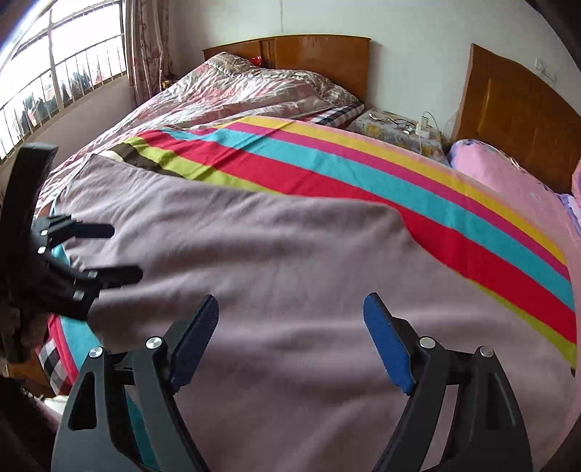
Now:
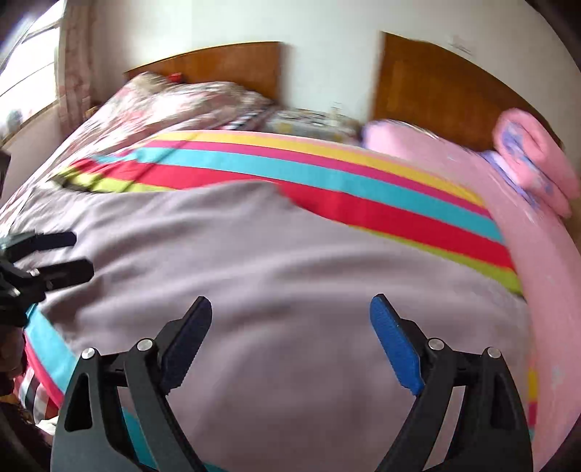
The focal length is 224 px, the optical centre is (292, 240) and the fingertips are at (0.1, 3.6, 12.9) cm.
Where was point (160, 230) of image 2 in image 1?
[248, 245]
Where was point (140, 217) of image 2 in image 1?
[222, 220]
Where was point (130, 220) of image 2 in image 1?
[209, 222]
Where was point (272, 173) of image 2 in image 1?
[385, 192]
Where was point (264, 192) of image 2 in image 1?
[388, 221]
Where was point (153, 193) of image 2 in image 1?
[242, 191]
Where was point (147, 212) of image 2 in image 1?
[233, 217]
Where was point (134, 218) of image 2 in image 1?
[214, 220]
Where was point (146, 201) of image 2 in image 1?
[232, 200]
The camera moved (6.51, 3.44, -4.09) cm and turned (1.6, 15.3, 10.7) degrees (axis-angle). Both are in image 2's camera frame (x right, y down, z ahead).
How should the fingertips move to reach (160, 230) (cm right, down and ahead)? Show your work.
Match in image 1: (248, 245)
Lens distortion: large, but it mostly cancels out here
With the camera's turn undone = (248, 245) rotated by (-1.6, -15.3, -10.7) degrees = (184, 267)
Disparity in y = 267 - 230 = 37 px
Pixels from centre = 267 - 240 = 27 px
Depth = (focal length × move down - pixels from centre × move ahead) / disparity = (224 × 3.44 - 27 × (-4.09)) / 37 = (770.56 - (-110.43)) / 37 = 880.99 / 37 = 23.8 cm
Right of the camera ≈ -16.0 cm
Down from the camera ≈ -1.2 cm
From the fingertips = (right, down, depth) - fingertips = (-16.0, -1.2, 23.8) - (0.1, 3.6, 12.9) = (-16.1, -4.8, 10.9) cm
Is that point where the fingertips would close? no
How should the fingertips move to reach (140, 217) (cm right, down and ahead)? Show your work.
Match in image 1: (222, 220)
Lens distortion: too large to triangulate
Estimated depth ≈ 24.5 cm
Right of the camera ≈ -20.1 cm
Down from the camera ≈ -3.1 cm
From the fingertips = (right, down, depth) - fingertips = (-20.1, -3.1, 24.5) - (0.1, 3.6, 12.9) = (-20.2, -6.7, 11.6) cm
Is that point where the fingertips would close? no
